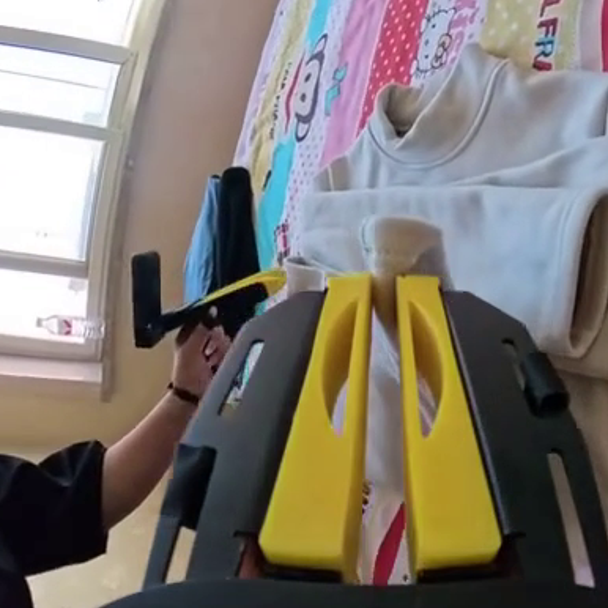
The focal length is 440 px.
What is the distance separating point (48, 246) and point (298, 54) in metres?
0.98

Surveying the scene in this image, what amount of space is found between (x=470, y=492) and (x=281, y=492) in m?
0.03

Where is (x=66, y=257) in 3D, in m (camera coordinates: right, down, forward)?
(-0.724, -0.134, 1.245)

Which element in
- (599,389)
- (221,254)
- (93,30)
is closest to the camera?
(599,389)

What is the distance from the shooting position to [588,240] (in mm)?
170

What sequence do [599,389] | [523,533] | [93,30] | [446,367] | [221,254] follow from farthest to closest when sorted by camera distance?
[93,30] → [221,254] → [599,389] → [446,367] → [523,533]

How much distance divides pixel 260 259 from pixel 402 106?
0.38m

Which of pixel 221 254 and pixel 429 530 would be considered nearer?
pixel 429 530

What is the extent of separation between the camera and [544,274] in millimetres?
191

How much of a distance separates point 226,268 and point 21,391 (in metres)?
0.92

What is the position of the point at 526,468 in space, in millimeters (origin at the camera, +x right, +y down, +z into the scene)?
(36, 28, 64)

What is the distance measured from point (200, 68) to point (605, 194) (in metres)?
1.15

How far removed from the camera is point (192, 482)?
72 mm

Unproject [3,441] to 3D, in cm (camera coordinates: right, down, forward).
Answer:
(-94.2, 42.3, 117.5)

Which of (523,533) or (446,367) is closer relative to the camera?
(523,533)

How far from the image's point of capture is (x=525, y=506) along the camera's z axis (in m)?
0.06

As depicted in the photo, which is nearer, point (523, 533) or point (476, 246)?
point (523, 533)

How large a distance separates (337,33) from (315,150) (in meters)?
0.16

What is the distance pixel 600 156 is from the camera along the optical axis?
6.86 inches

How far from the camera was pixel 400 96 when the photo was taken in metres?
0.35

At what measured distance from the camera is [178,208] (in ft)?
3.84

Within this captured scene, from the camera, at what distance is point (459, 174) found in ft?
0.95

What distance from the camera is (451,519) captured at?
0.06m
